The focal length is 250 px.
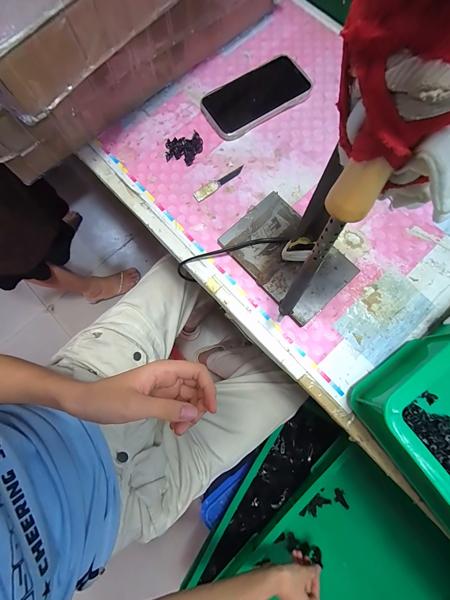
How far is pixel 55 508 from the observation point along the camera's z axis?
29.6cm

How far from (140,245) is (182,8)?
91.2cm

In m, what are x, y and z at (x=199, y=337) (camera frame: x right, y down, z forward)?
(-0.102, 0.153, 1.020)

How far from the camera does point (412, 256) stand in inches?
12.59

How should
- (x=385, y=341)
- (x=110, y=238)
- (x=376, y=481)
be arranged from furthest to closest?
(x=110, y=238)
(x=376, y=481)
(x=385, y=341)

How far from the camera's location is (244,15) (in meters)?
0.374

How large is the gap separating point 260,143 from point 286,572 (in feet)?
2.247

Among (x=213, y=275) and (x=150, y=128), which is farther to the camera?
(x=150, y=128)

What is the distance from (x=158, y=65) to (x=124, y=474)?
579 millimetres

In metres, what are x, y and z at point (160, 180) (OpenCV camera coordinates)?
(-0.088, -0.164, 0.348)

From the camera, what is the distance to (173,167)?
1.156 ft

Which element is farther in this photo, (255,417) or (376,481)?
(376,481)

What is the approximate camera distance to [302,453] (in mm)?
627

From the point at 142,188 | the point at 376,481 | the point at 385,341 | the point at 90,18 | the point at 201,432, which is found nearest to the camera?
the point at 90,18

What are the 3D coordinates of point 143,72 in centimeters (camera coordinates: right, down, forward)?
(-10.9, -30.4, 33.8)

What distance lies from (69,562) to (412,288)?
513 millimetres

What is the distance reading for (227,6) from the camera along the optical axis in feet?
1.117

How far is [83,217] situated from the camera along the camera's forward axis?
45.04 inches

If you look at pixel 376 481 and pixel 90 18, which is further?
pixel 376 481

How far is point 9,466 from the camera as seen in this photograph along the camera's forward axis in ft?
0.782

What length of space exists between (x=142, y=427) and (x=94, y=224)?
102.0 centimetres

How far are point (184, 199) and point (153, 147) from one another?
9.4 cm

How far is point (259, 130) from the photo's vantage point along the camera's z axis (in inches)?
14.32
